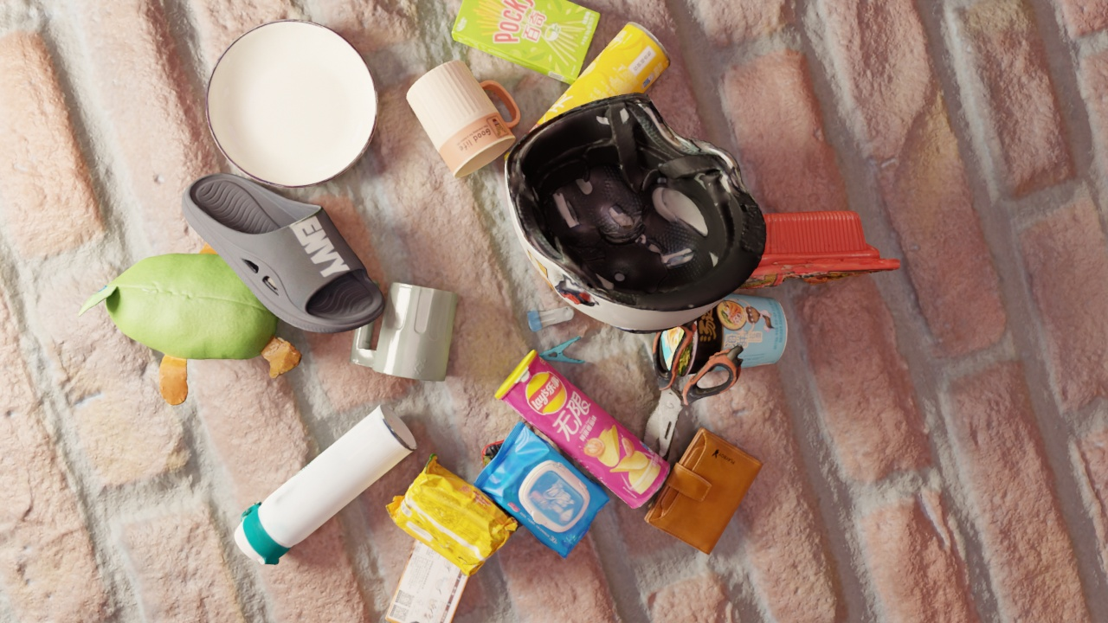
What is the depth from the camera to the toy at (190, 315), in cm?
89.3
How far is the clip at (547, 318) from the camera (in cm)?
94.8
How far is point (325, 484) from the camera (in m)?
0.88
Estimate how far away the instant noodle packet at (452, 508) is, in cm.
89.4
